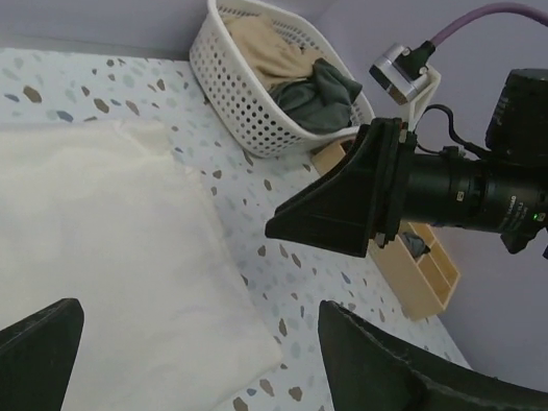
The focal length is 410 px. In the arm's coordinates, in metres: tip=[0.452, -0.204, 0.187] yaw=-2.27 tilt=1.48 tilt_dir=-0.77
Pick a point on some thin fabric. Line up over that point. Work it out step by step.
Thin fabric: pixel (4, 222)
Going straight down, the gripper lands at: (51, 406)
Error right in the picture ≈ -0.064 m
Error up in the picture ≈ 0.121 m
Picture right, in the arm's axes = (cos(yaw), sin(yaw)) = (cos(-2.27), sin(-2.27)) = (-0.644, -0.765)
Picture up, in the arm's axes = (-sin(yaw), cos(yaw)) = (0.765, -0.644)
Move = error right × picture right + error up × picture up = -0.064 × (-0.644, -0.765) + 0.121 × (0.765, -0.644) = (0.134, -0.029) m
Target = tip + move = (0.452, -0.204) + (0.134, -0.029) = (0.586, -0.233) m
Length of the move = √(0.134² + (-0.029)²) = 0.137 m
Lined up already (within 0.02 m)? 0.137 ≥ 0.02, so no
